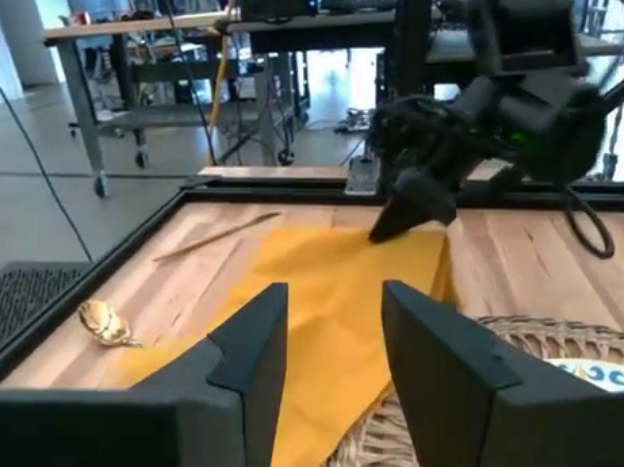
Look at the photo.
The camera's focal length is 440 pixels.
Which way the spoon located at (x=108, y=326) moves to reach the cloth located at (x=335, y=268), left or right in the image: right.
The vertical direction in the image that takes the gripper toward the spoon located at (x=108, y=326) is down.
